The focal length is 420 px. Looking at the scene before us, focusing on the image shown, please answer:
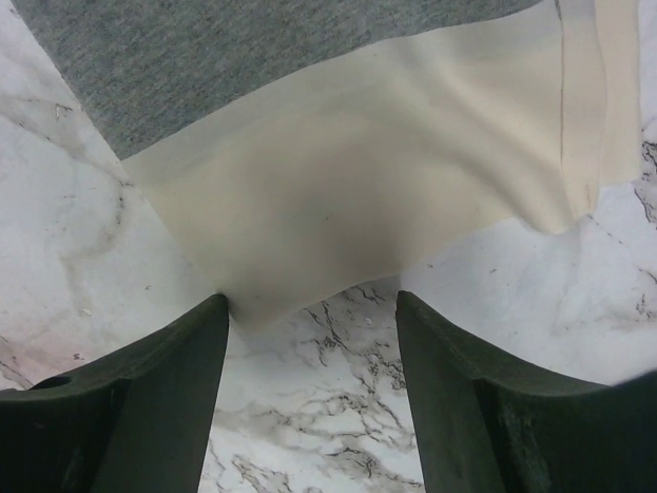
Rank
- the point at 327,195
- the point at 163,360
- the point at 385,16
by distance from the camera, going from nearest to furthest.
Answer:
the point at 163,360
the point at 385,16
the point at 327,195

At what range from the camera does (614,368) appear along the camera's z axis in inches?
6.96

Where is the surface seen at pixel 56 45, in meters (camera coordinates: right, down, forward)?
(-0.075, -0.055, 0.113)

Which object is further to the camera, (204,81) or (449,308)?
(449,308)

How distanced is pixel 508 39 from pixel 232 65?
0.080m

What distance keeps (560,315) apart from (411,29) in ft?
0.399

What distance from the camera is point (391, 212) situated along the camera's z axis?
0.140 meters

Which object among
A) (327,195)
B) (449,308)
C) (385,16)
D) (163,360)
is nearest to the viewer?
(163,360)

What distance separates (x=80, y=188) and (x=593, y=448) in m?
0.145

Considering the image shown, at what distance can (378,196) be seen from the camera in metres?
0.137

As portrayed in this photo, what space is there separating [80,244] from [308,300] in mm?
81

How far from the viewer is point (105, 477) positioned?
68mm

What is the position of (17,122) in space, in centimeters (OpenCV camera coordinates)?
(-9.3, -3.7, 12.2)

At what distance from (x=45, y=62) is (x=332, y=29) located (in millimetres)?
82

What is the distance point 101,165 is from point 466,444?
12.7 centimetres

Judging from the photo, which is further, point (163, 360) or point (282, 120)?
point (282, 120)

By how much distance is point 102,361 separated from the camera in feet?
0.287

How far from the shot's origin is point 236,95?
12.1 centimetres

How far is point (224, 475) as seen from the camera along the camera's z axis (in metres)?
0.194

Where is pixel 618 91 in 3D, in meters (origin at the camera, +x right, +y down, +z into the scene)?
(0.090, -0.048, 0.127)

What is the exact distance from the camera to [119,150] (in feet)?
0.417

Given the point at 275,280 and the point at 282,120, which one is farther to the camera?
the point at 275,280

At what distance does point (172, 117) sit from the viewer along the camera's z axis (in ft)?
0.401
